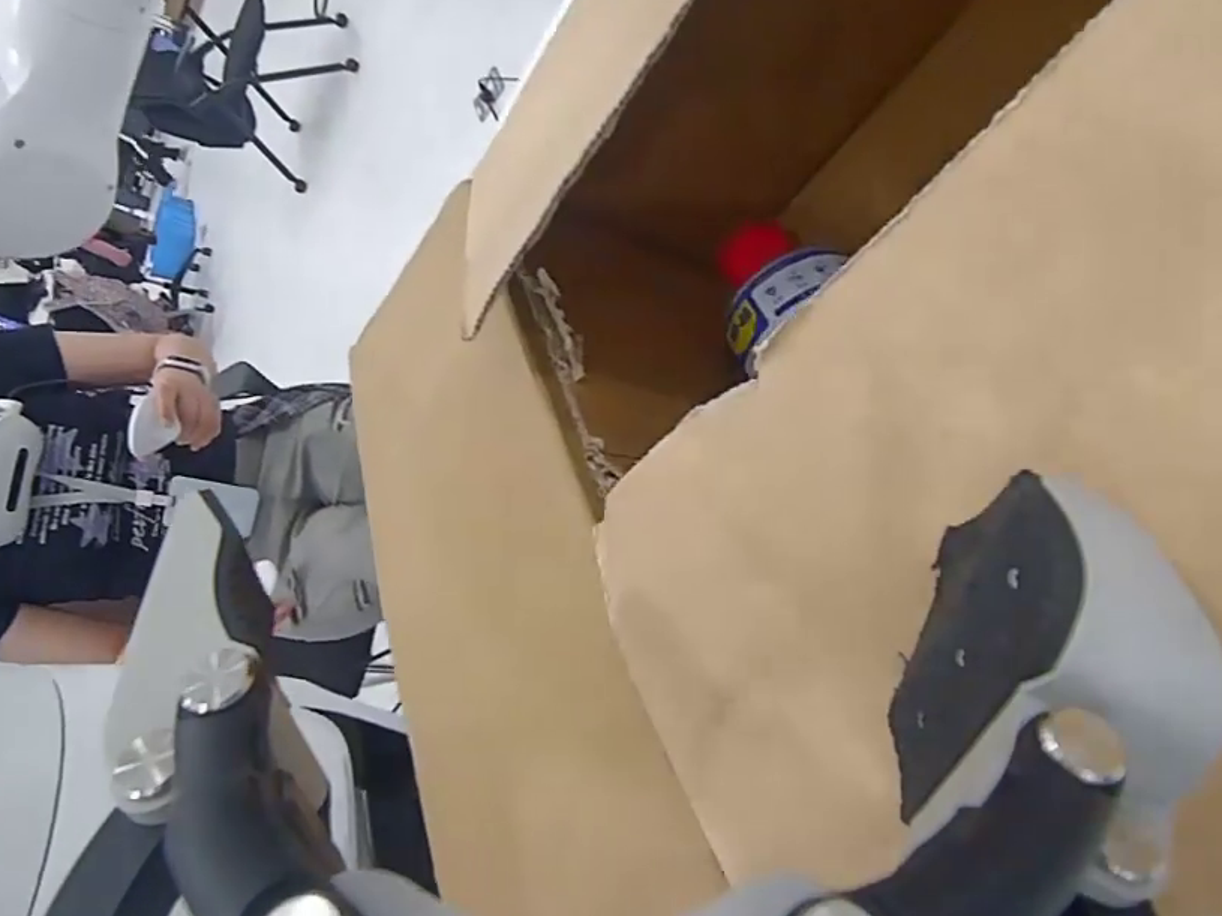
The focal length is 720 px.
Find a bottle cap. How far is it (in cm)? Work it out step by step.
Position in the image: (753, 251)
Edges: (720, 270), (781, 227)
Size in the image = sqrt((781 - 720)^2 + (270 - 227)^2) = 75 px
Real size ≈ 3.3 cm
Distance = focal length * real size / size in the image = 720 * 3.3 / 75 = 31.7 cm
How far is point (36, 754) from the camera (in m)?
0.364
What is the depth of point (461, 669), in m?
0.249
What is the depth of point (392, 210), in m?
2.307
